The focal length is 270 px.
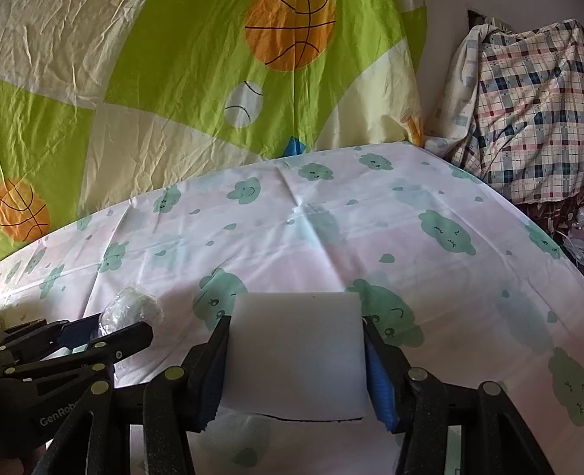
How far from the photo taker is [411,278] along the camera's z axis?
18.3 cm

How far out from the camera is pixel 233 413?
0.397 ft

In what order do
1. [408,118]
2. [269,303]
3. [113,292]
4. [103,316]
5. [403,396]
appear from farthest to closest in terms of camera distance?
[408,118] > [113,292] > [103,316] > [269,303] > [403,396]

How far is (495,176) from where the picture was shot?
37.9 centimetres

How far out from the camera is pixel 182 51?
0.908 ft

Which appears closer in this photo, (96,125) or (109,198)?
(96,125)

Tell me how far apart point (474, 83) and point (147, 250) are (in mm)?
572

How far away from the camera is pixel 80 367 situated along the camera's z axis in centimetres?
8.6

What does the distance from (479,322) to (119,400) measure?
202mm

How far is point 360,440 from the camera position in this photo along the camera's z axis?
10.1 cm

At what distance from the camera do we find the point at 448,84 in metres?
0.366

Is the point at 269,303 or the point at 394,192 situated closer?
the point at 269,303

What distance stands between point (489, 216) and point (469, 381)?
191 mm

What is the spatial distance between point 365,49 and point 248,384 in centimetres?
42.6

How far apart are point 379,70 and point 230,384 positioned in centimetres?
41.9

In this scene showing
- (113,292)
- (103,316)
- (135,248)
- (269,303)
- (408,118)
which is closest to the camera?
(269,303)

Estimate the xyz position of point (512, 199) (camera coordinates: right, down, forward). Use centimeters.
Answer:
(41.3, -7.8, 36.6)

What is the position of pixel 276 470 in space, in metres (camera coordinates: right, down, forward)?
(-0.008, 0.115, 0.093)

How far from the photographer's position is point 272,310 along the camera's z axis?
106 millimetres

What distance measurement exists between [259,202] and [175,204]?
12.9cm

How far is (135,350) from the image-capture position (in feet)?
0.444

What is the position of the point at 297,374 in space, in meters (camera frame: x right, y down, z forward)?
(0.002, 0.050, 0.088)

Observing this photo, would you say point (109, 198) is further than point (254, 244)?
Yes
